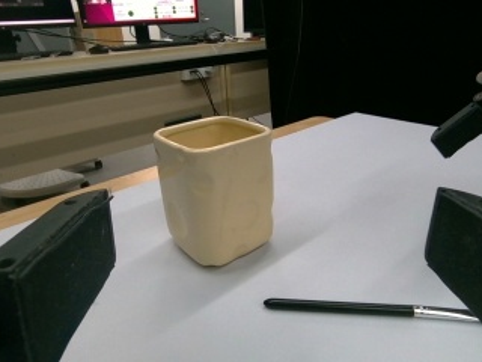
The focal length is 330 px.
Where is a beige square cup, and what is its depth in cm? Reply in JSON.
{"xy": [214, 148], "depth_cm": 23.1}
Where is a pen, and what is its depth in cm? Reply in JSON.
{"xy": [274, 303], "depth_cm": 23.7}
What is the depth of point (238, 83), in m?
1.776
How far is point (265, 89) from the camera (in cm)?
191.3
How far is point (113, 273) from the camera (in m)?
0.283
